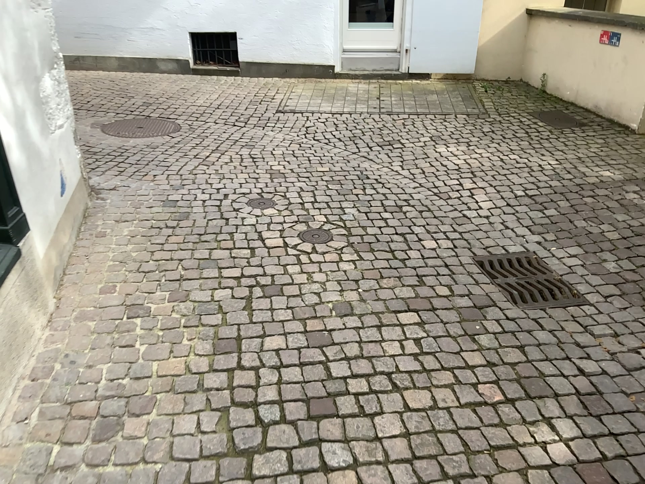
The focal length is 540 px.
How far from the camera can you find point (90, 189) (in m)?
3.68

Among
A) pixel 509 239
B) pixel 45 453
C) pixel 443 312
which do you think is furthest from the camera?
pixel 509 239

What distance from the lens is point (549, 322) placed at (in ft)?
8.13

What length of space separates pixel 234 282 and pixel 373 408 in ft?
3.48

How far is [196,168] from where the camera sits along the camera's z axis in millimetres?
4168

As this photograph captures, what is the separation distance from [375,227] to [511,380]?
1.44m

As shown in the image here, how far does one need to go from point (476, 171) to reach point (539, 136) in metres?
1.17

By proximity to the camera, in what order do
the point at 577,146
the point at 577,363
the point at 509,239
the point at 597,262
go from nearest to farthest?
the point at 577,363 < the point at 597,262 < the point at 509,239 < the point at 577,146

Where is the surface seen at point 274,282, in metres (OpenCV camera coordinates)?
(-0.21, 0.20, 2.72)

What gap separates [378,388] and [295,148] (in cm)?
298

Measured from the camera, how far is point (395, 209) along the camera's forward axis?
11.7ft

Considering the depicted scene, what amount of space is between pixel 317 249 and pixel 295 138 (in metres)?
2.14

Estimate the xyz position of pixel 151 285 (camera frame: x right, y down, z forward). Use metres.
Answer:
(-0.82, 0.21, 2.66)

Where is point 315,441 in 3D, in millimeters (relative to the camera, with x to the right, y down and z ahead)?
(-7, 668, 1809)

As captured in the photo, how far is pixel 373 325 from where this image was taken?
2408mm

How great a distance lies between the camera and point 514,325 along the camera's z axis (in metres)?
2.45

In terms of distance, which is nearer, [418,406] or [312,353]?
[418,406]

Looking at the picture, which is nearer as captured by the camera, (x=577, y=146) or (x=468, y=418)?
(x=468, y=418)

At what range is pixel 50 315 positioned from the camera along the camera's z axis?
7.73 feet

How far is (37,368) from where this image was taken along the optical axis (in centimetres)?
208

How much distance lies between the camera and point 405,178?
4059 millimetres

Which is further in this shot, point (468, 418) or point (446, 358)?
point (446, 358)

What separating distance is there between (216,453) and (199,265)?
1294mm
